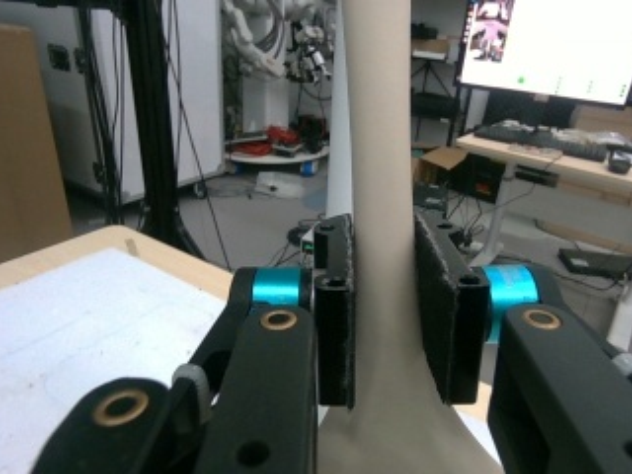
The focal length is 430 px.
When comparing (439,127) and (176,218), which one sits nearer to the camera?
(176,218)

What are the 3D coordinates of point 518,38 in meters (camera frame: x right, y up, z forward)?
(0.690, 0.677, 1.421)

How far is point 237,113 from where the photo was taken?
123.58 inches

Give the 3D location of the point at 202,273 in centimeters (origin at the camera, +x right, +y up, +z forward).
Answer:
(-16.4, -5.3, 63.4)

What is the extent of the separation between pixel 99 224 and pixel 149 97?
1.049 m

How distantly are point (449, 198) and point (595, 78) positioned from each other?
1.338 metres

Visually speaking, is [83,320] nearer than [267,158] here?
Yes

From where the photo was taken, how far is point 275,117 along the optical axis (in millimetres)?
3118

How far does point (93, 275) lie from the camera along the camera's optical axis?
596mm

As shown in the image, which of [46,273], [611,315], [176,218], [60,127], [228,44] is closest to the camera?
[46,273]

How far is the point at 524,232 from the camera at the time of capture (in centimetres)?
225.8

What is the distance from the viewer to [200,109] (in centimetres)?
248.3

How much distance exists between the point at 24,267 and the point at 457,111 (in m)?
2.664

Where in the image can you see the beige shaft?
(374, 119)

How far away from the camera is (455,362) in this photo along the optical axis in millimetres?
76

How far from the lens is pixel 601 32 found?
1275 millimetres

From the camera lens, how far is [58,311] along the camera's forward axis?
52.4 cm

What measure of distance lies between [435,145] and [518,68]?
167.2 centimetres
